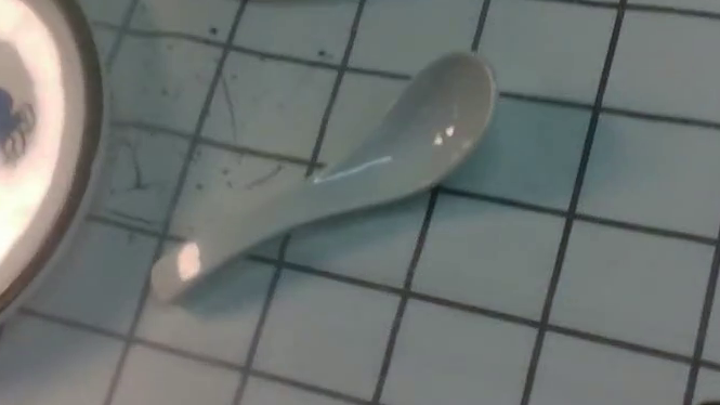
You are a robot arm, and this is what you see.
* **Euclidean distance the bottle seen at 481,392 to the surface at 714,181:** Not in view.
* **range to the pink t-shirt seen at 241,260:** No pink t-shirt in view.
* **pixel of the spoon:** 337,179
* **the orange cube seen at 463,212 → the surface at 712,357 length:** Not visible.
